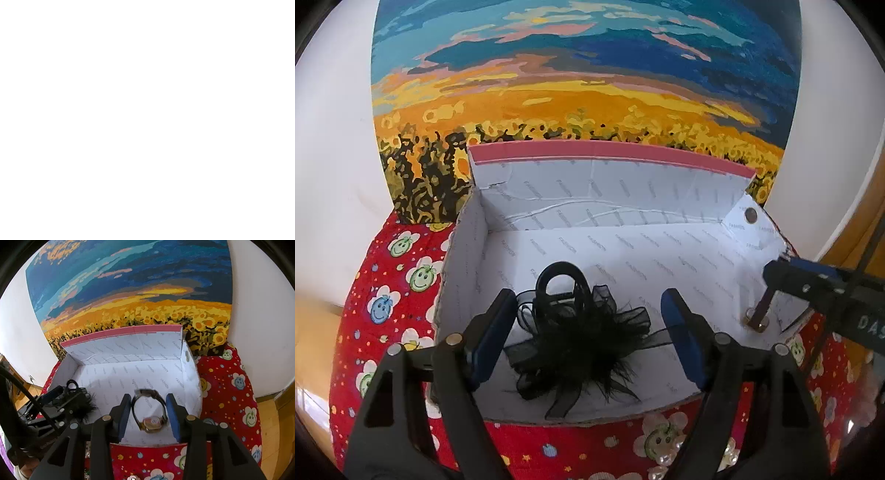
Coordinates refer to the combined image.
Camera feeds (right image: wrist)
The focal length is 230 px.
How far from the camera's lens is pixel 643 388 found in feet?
0.382

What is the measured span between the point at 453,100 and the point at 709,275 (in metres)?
0.276

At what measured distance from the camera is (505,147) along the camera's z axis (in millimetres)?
146

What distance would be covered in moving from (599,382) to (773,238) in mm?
214

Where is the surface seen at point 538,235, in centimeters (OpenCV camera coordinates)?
(-4.4, 0.0, 20.6)

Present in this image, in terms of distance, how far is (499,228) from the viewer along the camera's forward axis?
202 millimetres

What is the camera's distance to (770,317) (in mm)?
153

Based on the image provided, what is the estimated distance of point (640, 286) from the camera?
0.573 ft

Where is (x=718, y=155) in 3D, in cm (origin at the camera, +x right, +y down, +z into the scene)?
(14.5, -8.8, 20.5)

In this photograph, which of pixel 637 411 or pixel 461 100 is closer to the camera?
pixel 637 411

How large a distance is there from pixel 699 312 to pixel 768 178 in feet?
0.745

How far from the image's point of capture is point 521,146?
0.148 metres

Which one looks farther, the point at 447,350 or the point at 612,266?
the point at 612,266

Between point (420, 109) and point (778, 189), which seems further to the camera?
point (778, 189)

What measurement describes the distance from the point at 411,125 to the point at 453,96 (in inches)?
2.02

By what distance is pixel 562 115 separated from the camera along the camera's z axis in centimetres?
16.7

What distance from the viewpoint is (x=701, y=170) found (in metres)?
0.184
